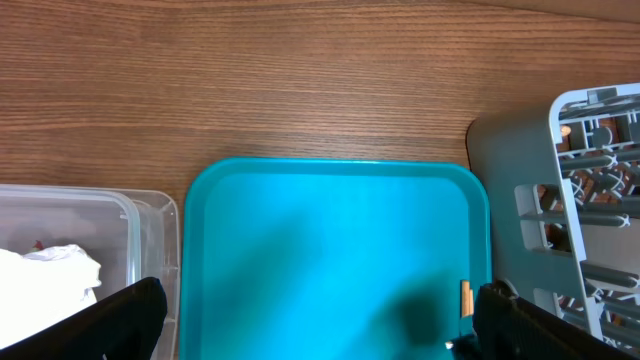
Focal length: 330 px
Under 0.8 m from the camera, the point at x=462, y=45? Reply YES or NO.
YES
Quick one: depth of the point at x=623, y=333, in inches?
Its depth is about 13.2 in.
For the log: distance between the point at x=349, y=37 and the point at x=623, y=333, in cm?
Roughly 42.2 cm.
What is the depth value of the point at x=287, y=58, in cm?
Close to 33.1 cm.
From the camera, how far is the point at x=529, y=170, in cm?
It's roughly 28.3 cm from the lens.
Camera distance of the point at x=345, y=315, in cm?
31.8 cm.
